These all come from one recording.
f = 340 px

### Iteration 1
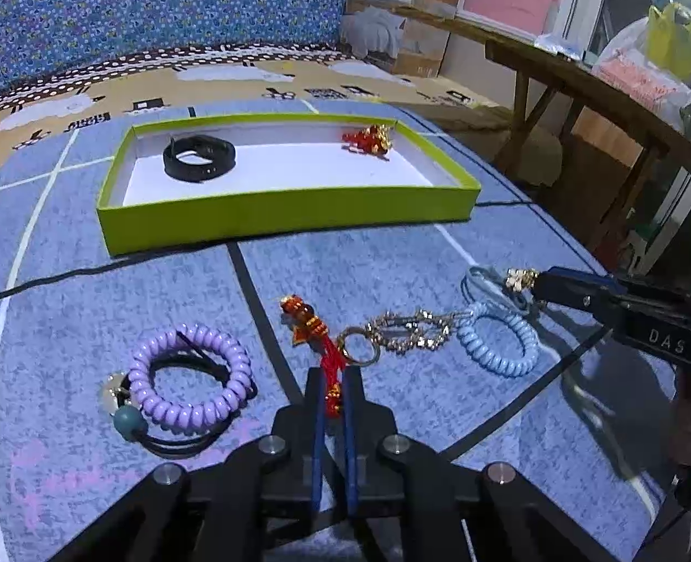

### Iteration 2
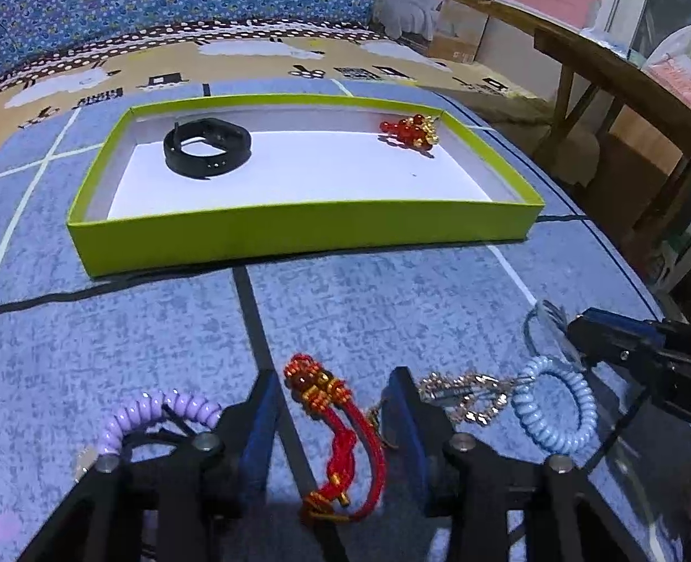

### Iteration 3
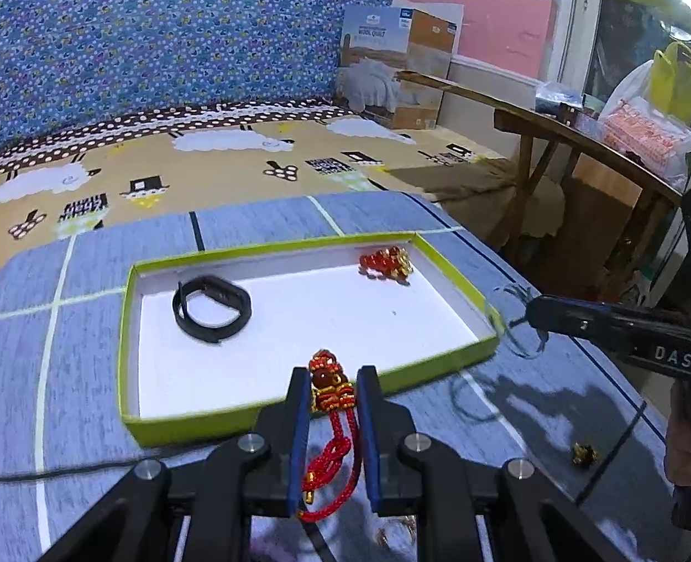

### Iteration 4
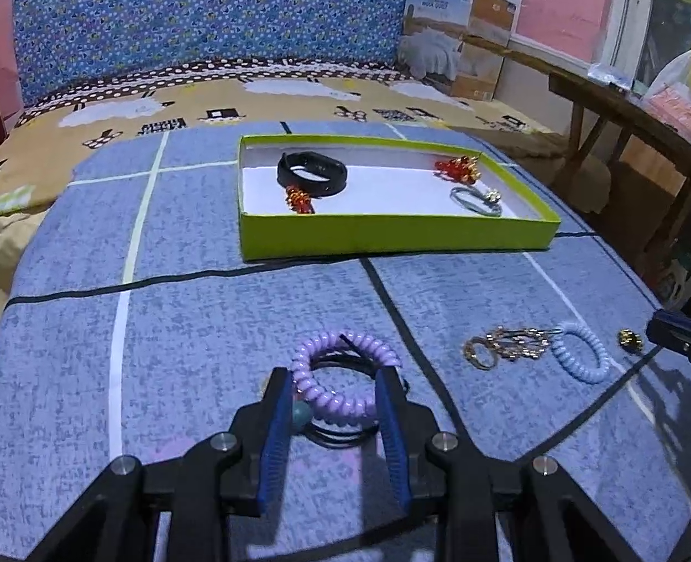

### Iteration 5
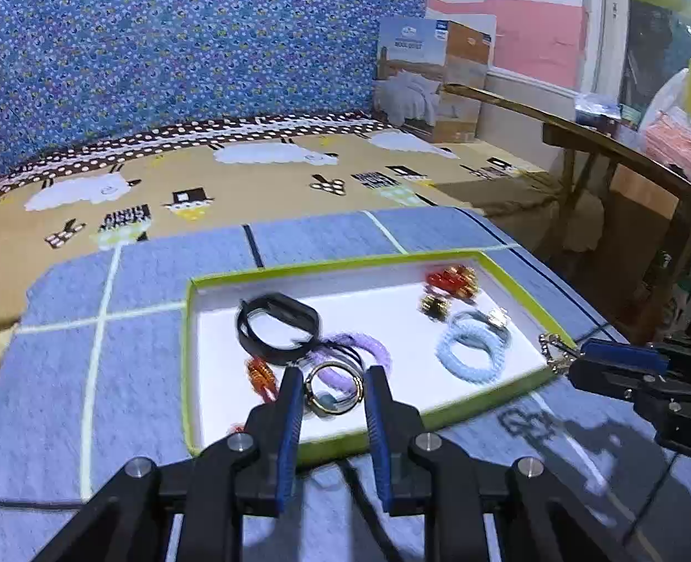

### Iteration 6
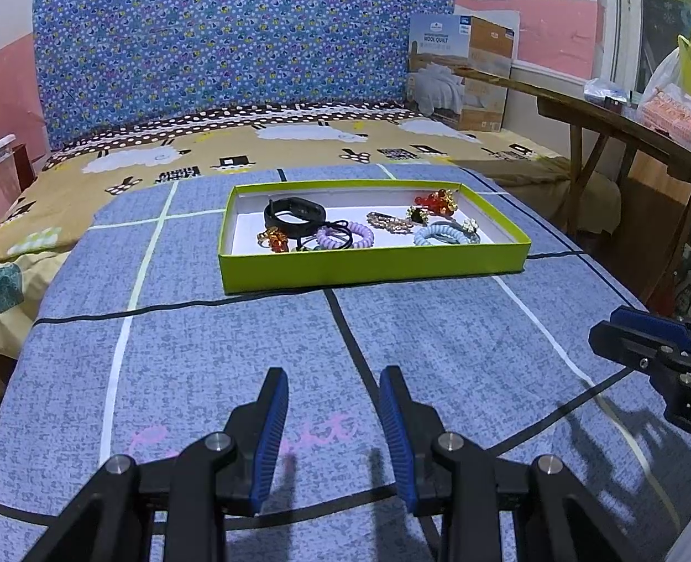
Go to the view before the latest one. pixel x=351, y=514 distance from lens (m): 0.149
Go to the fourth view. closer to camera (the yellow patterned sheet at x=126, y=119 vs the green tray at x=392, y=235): green tray
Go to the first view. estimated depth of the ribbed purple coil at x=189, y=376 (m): 0.134
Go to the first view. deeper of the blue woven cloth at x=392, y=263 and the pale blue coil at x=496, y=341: blue woven cloth
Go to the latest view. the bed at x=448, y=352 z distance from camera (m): 0.219
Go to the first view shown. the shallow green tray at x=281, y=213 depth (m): 0.202
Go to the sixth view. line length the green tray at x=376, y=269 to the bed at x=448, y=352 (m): 0.087
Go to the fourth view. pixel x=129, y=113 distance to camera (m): 0.636
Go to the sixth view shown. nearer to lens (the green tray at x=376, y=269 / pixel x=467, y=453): pixel x=467, y=453
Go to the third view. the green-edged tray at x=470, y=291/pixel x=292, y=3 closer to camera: green-edged tray at x=470, y=291
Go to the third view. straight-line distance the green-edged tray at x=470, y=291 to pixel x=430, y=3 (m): 1.688
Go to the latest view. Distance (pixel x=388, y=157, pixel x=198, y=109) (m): 0.909
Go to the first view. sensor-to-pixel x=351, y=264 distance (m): 0.207
